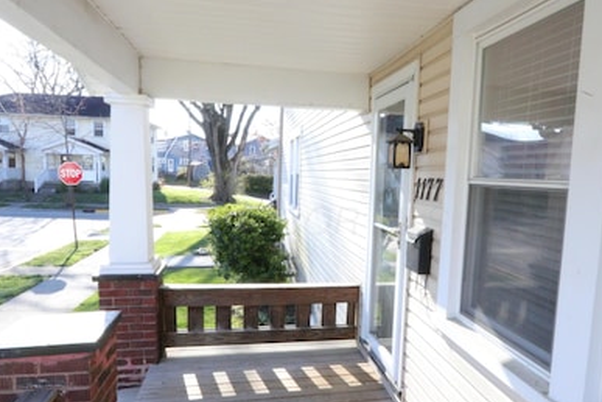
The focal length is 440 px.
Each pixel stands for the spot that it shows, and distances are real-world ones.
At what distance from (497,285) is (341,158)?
3108mm

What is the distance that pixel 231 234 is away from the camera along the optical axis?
641cm

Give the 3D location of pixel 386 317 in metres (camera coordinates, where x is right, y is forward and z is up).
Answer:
(0.71, 3.48, -0.95)

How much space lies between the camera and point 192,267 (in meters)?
9.21

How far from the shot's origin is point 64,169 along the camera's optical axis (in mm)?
12161

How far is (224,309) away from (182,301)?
0.35m

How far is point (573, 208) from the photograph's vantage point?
1374 mm

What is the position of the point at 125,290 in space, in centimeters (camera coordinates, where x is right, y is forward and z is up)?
(-133, 353, -70)

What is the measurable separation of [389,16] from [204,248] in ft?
31.3

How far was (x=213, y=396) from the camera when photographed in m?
3.09

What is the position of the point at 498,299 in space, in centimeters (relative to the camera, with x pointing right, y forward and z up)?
(92, 193, -46)

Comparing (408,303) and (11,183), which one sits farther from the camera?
(11,183)

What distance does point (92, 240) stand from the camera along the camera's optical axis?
12.3 meters

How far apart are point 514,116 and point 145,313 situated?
2996mm

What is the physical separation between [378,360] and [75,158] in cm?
2644

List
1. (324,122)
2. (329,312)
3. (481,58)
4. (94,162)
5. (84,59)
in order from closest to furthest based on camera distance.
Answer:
1. (481,58)
2. (84,59)
3. (329,312)
4. (324,122)
5. (94,162)

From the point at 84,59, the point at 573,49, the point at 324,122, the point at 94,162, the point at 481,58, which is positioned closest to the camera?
the point at 573,49

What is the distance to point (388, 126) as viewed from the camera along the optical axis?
11.4 ft

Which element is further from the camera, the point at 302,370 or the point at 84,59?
the point at 302,370

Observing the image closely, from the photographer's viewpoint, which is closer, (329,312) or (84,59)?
(84,59)

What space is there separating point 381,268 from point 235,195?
837 inches

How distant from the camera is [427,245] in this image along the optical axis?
2501 mm

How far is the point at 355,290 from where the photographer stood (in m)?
3.91
